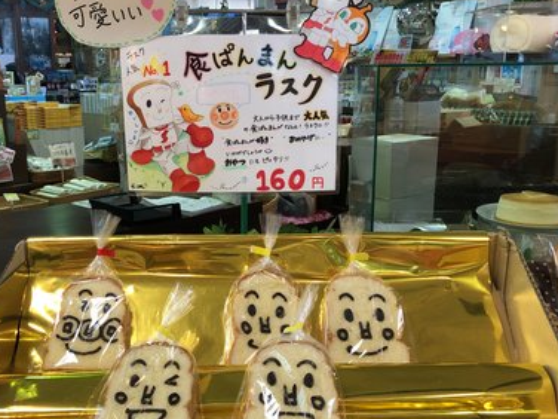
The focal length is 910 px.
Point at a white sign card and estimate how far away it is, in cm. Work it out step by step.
Position in the image: (227, 116)
Edge pixels: (123, 104), (336, 127)
Size in the image = √((336 - 123)² + (127 - 104)²) = 214 px
Real size ≈ 23.3 cm
Depth = focal length × real size / size in the image = 910 × 23.3 / 214 = 99.1 cm
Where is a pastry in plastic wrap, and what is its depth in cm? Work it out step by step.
Position in the image: (260, 302)
Edge pixels: (242, 363), (279, 217)
Size in the image = √((279 - 242)² + (363 - 217)²) = 151 px
Real size ≈ 14.9 cm
Depth = focal length × real size / size in the image = 910 × 14.9 / 151 = 89.8 cm
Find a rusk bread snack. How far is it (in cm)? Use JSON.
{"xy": [152, 392], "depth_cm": 78.6}
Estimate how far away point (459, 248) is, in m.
0.95
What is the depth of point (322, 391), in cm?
78.0
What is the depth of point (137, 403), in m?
0.78
